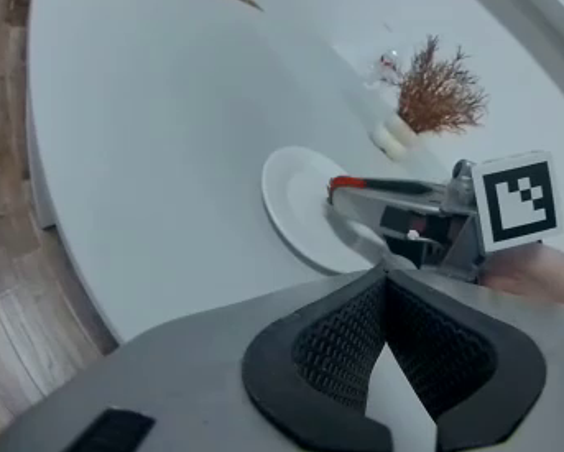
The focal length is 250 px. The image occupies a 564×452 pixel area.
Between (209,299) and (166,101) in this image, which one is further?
(166,101)

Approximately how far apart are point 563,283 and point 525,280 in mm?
32

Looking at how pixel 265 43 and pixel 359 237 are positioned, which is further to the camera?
pixel 265 43

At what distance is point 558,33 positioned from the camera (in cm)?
32.1

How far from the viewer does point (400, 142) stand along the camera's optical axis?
0.445m

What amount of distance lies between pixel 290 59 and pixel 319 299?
20.40 inches

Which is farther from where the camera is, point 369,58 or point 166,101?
point 369,58

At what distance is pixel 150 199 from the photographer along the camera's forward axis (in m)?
0.167

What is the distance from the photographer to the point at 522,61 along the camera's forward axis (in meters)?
0.460

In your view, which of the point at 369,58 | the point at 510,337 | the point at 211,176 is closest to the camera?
the point at 510,337

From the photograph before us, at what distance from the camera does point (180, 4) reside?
1.012 ft

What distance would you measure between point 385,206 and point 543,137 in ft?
3.115

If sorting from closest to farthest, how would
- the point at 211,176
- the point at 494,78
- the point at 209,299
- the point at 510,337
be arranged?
the point at 510,337 → the point at 209,299 → the point at 211,176 → the point at 494,78

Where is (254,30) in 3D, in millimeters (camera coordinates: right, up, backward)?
(-90, 396, -438)

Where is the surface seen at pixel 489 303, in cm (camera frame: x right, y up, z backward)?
(6.6, -3.2, -6.7)

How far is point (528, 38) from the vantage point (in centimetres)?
40.4

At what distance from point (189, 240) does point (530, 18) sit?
1.157 meters

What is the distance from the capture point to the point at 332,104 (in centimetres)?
46.0

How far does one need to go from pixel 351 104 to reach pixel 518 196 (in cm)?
49.8

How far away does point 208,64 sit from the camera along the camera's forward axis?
277 mm

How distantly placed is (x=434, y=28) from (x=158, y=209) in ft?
3.351

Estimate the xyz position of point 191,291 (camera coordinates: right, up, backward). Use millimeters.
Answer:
(-52, -38, -154)

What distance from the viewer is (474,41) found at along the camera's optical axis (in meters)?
0.532
